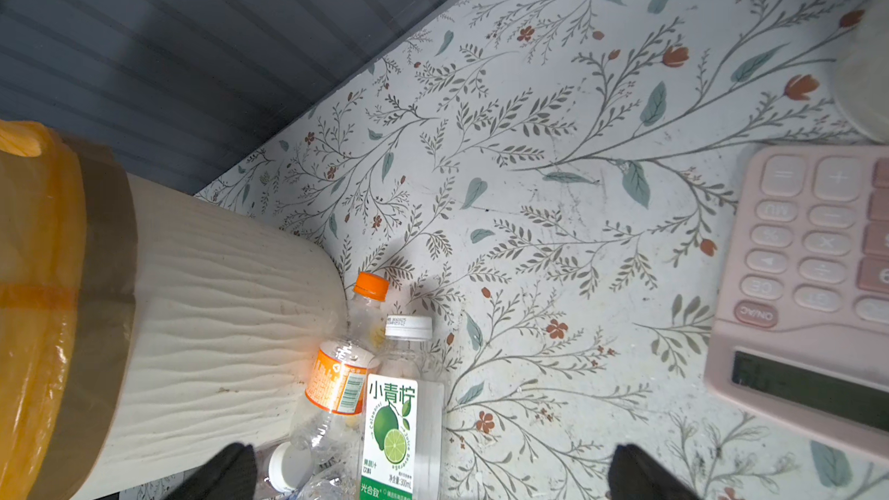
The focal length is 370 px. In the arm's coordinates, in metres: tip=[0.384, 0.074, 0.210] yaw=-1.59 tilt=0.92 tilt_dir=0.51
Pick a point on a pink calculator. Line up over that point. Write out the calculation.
Pink calculator: at (858, 286)
Spot straight below the gripper: (587, 405)
Error right in the image ≈ 0.137 m
Error up in the image ≈ 0.059 m
Image right, in the arm's axes = (cos(yaw), sin(yaw)) = (cos(-1.59), sin(-1.59)) = (-0.019, -1.000)
Image up, in the arm's axes = (-sin(yaw), cos(yaw)) = (1.000, -0.019)
Move = error right * image right + error up * image up = 0.137 * (-0.019, -1.000) + 0.059 * (1.000, -0.019) = (0.056, -0.138) m
Goal = tip + move = (0.384, 0.074) + (0.056, -0.138) = (0.440, -0.064) m
Distance to move = sqrt(0.056^2 + (-0.138)^2) = 0.149 m
Lined up before the move (within 0.02 m)? 0.149 >= 0.02, so no
